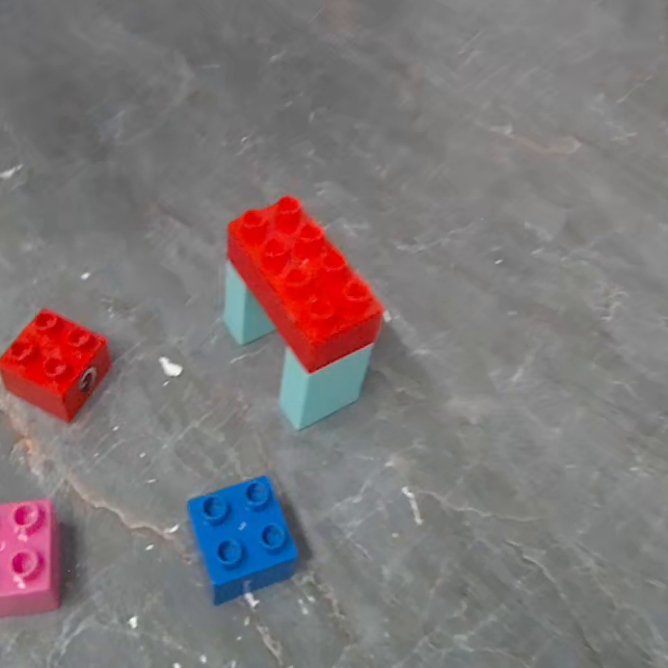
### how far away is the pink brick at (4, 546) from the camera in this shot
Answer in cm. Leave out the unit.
23.8

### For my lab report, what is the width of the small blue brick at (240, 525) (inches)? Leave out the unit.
1.2

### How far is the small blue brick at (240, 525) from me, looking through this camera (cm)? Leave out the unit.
24.8

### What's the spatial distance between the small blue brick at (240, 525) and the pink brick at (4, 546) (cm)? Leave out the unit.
8.1

